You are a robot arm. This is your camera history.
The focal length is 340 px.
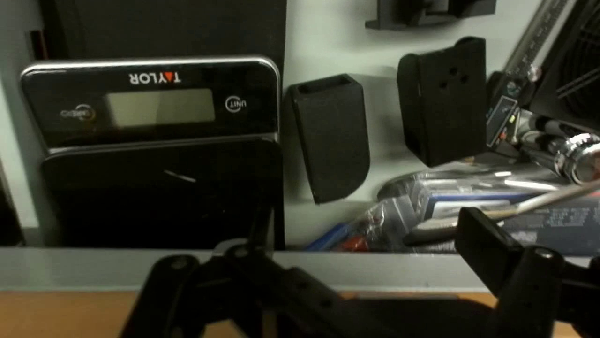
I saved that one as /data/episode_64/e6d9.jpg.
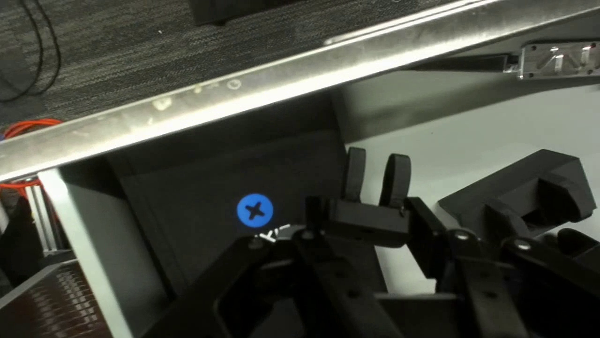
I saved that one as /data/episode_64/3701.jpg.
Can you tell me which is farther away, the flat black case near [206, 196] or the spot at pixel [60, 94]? the spot at pixel [60, 94]
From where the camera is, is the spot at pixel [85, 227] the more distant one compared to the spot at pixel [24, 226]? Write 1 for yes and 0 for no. 0
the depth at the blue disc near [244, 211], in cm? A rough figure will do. 20 centimeters
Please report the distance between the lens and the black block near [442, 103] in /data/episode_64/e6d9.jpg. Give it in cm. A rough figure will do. 23 centimeters
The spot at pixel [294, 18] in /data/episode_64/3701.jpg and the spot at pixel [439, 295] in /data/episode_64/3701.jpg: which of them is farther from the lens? the spot at pixel [294, 18] in /data/episode_64/3701.jpg
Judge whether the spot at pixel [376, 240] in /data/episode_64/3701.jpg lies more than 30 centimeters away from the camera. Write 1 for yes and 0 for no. 0
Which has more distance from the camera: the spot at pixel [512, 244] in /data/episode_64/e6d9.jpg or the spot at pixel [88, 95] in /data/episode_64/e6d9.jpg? the spot at pixel [88, 95] in /data/episode_64/e6d9.jpg
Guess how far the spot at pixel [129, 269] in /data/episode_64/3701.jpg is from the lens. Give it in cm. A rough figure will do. 21 centimeters
